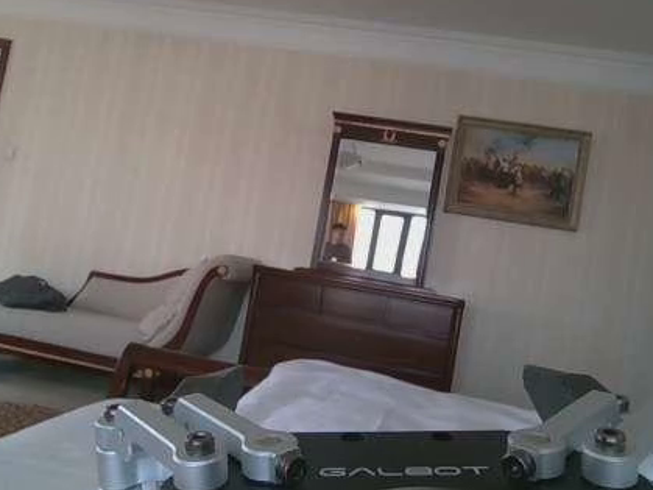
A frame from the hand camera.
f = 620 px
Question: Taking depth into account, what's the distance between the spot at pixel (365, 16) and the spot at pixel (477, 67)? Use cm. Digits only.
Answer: 75.0

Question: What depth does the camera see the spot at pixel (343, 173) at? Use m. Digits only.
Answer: 3.738

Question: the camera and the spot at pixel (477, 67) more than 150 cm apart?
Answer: yep

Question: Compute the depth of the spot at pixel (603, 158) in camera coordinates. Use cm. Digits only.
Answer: 354.2

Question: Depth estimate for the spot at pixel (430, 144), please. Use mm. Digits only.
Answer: 3666

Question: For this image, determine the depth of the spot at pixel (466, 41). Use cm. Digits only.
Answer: 369.5

